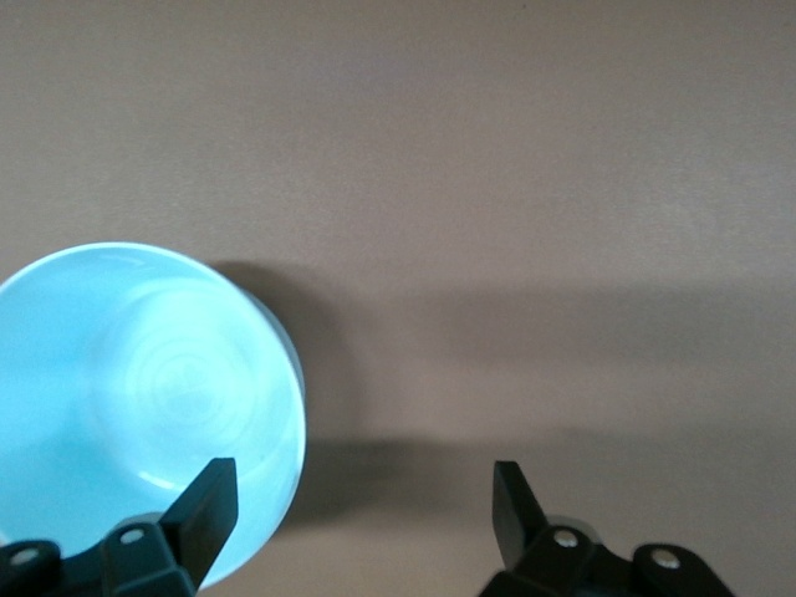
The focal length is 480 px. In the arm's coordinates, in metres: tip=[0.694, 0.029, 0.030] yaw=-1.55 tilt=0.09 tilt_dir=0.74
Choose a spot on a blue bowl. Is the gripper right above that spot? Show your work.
Blue bowl: at (144, 370)
Where the gripper would land: (379, 440)
Error right in the picture ≈ -0.095 m
Error up in the picture ≈ 0.032 m
Picture right, in the arm's axes = (cos(yaw), sin(yaw)) = (cos(-1.55), sin(-1.55)) = (0.021, -1.000)
Picture up, in the arm's axes = (-sin(yaw), cos(yaw)) = (1.000, 0.021)
Move = error right × picture right + error up × picture up = -0.095 × (0.021, -1.000) + 0.032 × (1.000, 0.021) = (0.030, 0.096) m
New position = tip + move = (0.694, 0.029) + (0.030, 0.096) = (0.724, 0.125) m
Distance to move = √(0.030² + 0.096²) = 0.101 m
Lined up (within 0.02 m)? 0.101 ≥ 0.02, so no
